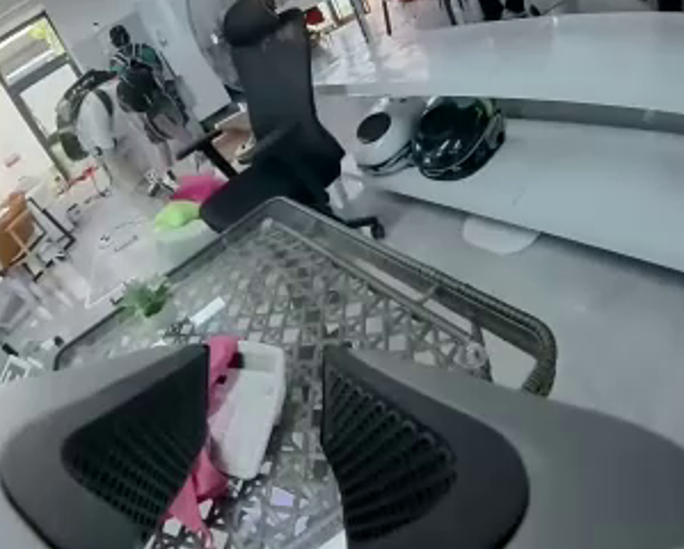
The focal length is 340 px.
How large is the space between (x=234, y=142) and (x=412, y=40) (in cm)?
231.5

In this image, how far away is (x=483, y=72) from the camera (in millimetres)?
893

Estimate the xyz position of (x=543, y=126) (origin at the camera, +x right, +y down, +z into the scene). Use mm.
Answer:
(881, -570, 1330)

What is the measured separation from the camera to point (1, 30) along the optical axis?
2063 mm

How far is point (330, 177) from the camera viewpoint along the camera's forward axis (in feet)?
4.122

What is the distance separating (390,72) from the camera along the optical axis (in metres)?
1.172

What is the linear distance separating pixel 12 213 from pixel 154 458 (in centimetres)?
314.6

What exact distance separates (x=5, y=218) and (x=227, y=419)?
289.7cm

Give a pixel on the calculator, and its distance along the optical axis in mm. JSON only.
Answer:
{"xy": [252, 410], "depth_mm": 385}

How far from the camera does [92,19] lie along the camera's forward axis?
2.571m

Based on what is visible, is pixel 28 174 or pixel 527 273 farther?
pixel 28 174

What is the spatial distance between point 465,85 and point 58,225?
12.315 feet

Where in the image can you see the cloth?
(204,476)

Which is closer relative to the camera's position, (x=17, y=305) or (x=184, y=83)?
(x=17, y=305)

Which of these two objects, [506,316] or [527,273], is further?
[527,273]

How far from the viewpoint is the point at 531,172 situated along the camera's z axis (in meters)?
1.192

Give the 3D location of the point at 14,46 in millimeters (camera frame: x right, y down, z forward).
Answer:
(-3769, -2455, 2294)

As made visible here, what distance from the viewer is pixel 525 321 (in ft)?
1.226

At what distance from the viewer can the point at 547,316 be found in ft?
3.491
